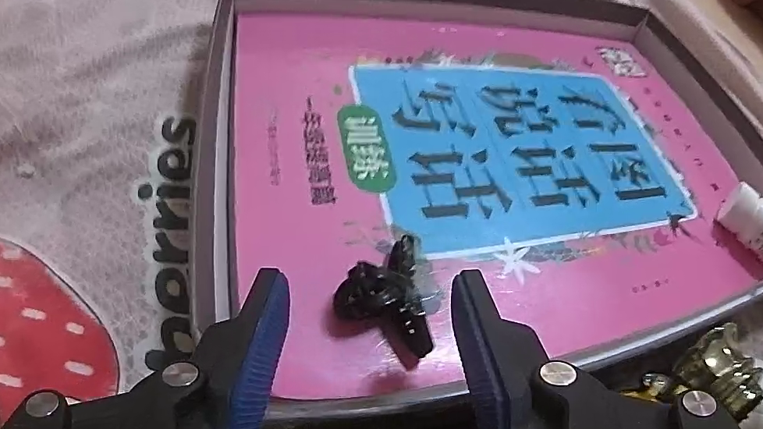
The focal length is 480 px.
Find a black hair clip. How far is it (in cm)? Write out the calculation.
Pixel: (387, 302)
Edges: (334, 314), (422, 299)
Size in the image = √((422 - 334)² + (314 - 299)²) = 89 px
Actual size ≈ 2.9 cm
Depth = focal length · actual size / size in the image = 480 · 2.9 / 89 = 15.6 cm
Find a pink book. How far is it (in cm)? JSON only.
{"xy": [461, 169], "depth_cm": 20.6}
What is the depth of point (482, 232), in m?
0.185
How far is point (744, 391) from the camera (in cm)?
11.8
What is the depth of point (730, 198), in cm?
20.4
